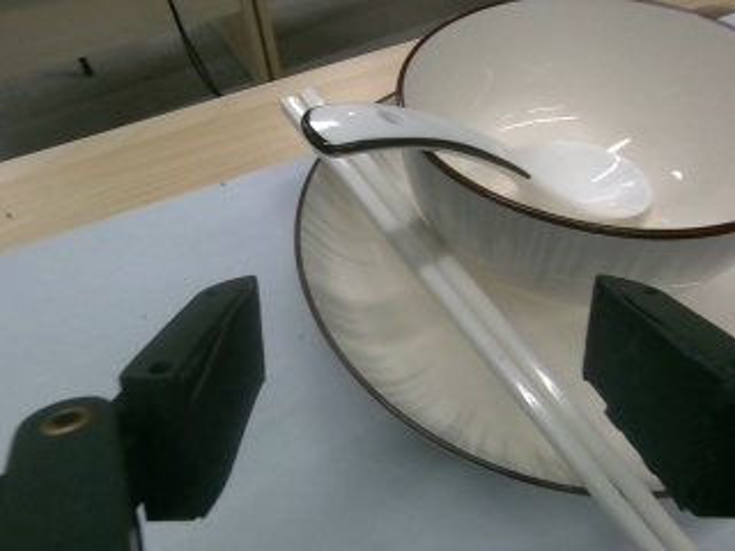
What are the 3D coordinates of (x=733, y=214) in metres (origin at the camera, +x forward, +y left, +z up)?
(0.148, -0.111, 0.019)

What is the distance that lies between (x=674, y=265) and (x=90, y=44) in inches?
52.71

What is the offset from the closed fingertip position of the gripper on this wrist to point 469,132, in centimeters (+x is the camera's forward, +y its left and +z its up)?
(2.6, -1.7, 4.8)

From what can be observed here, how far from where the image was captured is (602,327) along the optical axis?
86mm

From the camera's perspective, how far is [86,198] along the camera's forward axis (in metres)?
0.26

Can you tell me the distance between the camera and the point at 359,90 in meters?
0.31

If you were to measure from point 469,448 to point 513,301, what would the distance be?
6.3cm

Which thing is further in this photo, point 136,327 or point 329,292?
point 136,327

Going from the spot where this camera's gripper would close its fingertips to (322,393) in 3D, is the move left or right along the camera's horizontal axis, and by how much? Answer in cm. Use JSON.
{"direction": "left", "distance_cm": 2.7}

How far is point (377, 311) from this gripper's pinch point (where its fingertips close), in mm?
62

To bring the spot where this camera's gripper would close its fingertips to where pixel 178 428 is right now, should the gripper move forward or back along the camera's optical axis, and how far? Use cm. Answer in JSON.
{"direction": "back", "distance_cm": 4.8}

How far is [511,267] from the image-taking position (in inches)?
5.27

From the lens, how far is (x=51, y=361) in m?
0.18

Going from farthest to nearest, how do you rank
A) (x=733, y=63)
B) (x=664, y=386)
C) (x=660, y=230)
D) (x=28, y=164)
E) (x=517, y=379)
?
(x=28, y=164) > (x=733, y=63) > (x=517, y=379) > (x=660, y=230) > (x=664, y=386)

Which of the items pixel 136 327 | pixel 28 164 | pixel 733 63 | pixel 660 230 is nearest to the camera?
pixel 660 230

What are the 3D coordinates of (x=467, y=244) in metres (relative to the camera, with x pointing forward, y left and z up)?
(0.140, -0.028, 0.009)

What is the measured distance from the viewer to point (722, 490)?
2.64 inches

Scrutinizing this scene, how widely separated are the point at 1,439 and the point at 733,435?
199 millimetres

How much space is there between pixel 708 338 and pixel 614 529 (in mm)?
93

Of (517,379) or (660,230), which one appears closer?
(660,230)

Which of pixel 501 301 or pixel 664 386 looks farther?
pixel 501 301

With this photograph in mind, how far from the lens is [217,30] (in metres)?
1.63

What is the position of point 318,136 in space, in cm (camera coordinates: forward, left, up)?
(11.3, 1.1, 3.2)

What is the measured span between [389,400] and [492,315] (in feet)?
0.12

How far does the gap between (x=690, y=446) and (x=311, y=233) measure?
0.13 metres

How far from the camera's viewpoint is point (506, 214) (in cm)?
11.8

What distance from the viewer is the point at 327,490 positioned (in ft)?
0.49
